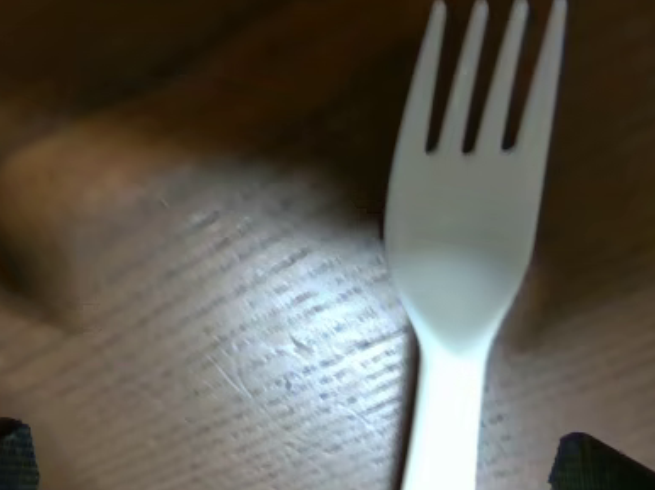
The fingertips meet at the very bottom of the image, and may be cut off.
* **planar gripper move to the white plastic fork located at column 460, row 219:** right 3.1 centimetres / up 3.8 centimetres
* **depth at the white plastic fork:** 9.9 centimetres
